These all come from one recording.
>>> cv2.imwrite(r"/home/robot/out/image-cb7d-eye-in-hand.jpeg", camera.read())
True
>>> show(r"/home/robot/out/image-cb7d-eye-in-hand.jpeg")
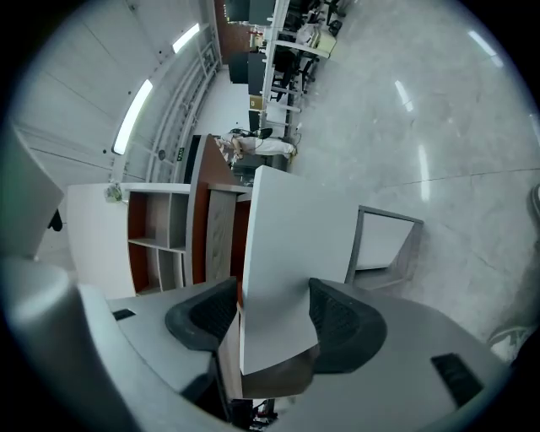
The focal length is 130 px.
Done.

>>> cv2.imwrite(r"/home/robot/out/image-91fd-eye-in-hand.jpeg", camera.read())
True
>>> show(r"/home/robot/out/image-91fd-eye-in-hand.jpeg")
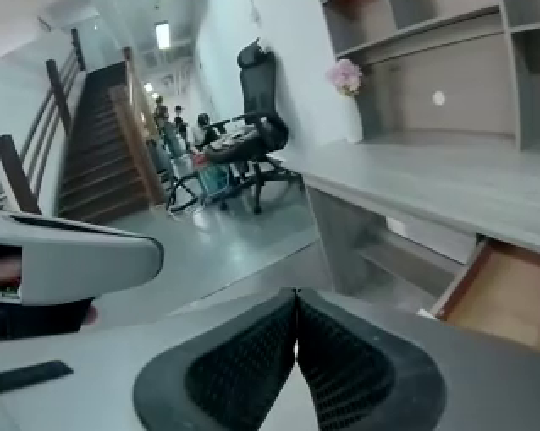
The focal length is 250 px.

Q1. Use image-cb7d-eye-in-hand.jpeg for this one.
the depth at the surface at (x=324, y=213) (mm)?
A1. 93 mm from the camera.

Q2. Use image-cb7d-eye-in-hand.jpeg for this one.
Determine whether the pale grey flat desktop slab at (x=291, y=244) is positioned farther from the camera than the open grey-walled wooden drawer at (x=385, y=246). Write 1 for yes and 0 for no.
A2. 0

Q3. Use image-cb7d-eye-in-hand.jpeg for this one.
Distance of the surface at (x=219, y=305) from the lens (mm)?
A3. Its depth is about 63 mm.

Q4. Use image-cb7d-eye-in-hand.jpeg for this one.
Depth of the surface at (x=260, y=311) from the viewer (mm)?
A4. Around 87 mm.

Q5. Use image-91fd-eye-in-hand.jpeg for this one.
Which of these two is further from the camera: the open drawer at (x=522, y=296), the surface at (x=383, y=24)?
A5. Probably the surface at (x=383, y=24).

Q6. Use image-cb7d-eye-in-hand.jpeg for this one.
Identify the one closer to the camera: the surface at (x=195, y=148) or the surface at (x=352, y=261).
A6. The nearer one is the surface at (x=352, y=261).

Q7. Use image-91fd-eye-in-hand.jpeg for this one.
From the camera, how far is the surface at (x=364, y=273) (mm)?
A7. Maybe 1162 mm.

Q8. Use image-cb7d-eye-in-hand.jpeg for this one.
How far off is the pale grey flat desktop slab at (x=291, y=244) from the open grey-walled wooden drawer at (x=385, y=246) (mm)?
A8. I'd say 393 mm.

